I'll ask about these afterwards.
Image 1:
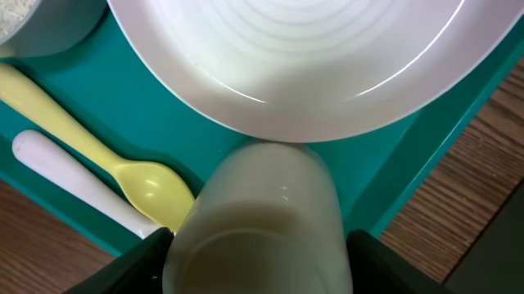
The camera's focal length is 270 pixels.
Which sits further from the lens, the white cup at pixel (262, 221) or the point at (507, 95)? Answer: the point at (507, 95)
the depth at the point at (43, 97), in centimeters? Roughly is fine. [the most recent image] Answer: around 16 centimetres
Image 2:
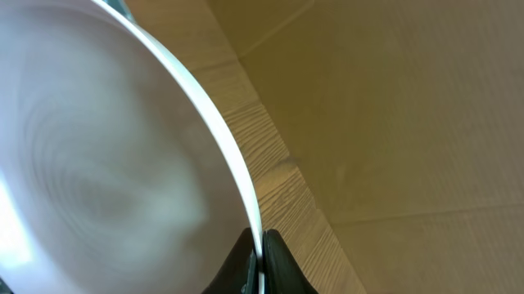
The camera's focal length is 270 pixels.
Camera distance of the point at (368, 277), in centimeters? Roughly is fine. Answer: around 54 centimetres
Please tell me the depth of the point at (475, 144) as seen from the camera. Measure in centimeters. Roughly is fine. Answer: around 36 centimetres
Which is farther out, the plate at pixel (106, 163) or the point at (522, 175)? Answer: the point at (522, 175)
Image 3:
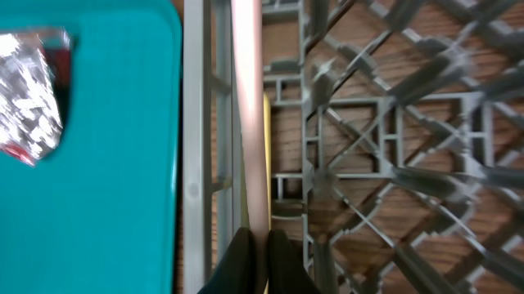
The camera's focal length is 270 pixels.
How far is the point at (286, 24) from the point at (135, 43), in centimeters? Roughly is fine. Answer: around 13 centimetres
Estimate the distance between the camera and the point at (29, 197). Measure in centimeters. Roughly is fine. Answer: around 25 centimetres
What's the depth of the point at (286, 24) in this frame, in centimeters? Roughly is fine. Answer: around 20 centimetres
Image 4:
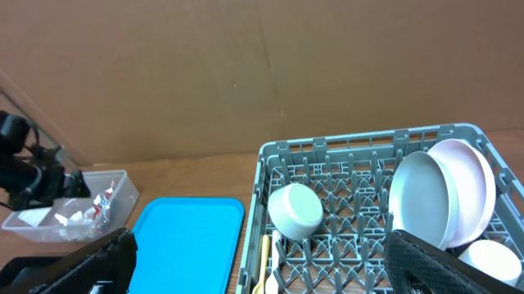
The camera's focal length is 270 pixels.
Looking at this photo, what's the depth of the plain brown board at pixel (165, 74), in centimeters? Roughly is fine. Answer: around 69 centimetres
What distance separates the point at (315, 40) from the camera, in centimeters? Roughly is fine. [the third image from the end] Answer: around 41 centimetres
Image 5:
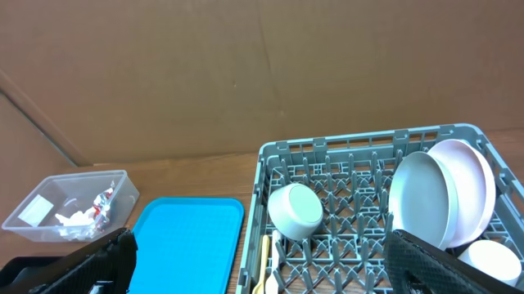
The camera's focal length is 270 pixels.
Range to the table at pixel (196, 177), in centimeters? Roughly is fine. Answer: around 82 centimetres
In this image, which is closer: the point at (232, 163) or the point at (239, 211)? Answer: the point at (239, 211)
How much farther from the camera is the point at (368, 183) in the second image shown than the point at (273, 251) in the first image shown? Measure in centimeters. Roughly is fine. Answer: 38 centimetres
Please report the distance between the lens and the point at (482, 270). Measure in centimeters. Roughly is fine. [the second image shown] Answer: around 42 centimetres
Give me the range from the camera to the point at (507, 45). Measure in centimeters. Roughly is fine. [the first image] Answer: around 12 centimetres
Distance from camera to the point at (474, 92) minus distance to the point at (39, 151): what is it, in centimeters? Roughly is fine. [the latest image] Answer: around -35 centimetres
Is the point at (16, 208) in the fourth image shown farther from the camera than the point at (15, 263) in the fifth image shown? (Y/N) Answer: N
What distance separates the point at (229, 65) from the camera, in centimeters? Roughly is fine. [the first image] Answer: around 15 centimetres
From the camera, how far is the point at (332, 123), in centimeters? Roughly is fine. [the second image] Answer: around 45 centimetres
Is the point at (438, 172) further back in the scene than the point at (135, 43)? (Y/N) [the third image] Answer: N
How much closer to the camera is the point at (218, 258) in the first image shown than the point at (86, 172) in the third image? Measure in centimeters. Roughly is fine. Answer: 16 centimetres
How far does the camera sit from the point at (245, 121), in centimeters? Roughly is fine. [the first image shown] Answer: around 14 centimetres
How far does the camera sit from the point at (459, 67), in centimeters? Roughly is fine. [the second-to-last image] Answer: around 58 centimetres
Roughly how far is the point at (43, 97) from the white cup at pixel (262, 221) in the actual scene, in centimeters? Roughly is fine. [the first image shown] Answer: around 17 centimetres
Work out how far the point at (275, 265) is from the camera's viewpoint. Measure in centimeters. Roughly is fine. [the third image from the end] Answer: around 7 centimetres
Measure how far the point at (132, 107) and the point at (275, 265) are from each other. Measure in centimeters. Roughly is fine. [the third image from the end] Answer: around 21 centimetres
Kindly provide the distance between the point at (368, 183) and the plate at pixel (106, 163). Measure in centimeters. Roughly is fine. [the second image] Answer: around 43 centimetres
